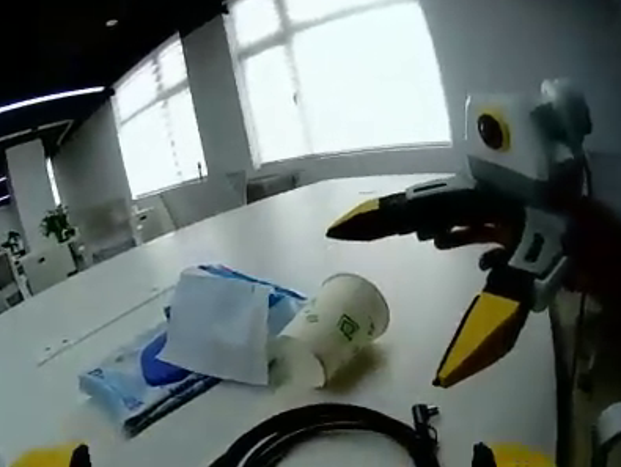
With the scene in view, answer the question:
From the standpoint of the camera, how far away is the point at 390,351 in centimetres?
27.6

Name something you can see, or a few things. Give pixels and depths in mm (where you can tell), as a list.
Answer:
- long white desk (312, 231)
- paper cup (337, 327): 240 mm

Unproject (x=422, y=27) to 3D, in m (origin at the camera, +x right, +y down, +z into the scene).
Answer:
(0.784, -1.479, 1.910)

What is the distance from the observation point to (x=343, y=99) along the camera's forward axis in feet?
8.022

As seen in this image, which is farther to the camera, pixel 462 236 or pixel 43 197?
pixel 43 197

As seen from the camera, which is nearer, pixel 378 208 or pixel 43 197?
pixel 378 208

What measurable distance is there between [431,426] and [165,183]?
429.1cm

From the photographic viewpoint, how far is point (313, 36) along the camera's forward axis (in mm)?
2398

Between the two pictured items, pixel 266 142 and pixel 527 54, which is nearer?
pixel 527 54

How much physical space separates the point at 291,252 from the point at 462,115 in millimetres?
1881

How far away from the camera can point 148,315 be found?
1.467 ft

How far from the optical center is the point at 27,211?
13.502 ft

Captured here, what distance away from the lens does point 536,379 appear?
19.7cm

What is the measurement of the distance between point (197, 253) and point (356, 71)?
83.25 inches

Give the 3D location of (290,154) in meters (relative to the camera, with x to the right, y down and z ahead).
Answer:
(-0.173, -0.698, 2.872)

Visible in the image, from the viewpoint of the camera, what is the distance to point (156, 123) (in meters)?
3.764

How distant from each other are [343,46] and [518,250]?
2.612 m

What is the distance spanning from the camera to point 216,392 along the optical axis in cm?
25.4
